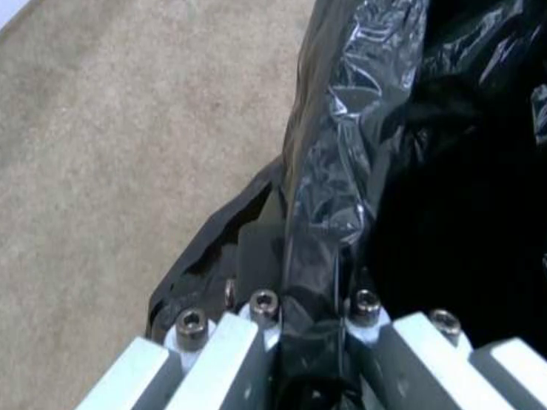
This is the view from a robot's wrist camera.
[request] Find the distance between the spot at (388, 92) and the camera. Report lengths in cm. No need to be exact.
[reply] 11 cm.
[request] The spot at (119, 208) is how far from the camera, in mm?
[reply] 497 mm.
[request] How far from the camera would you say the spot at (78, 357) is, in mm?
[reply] 412 mm.
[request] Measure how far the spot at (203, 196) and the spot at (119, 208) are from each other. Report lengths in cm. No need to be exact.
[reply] 12 cm.
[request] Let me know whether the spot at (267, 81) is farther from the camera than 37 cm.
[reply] Yep.
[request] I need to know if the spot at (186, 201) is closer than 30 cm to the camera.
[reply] Nope.
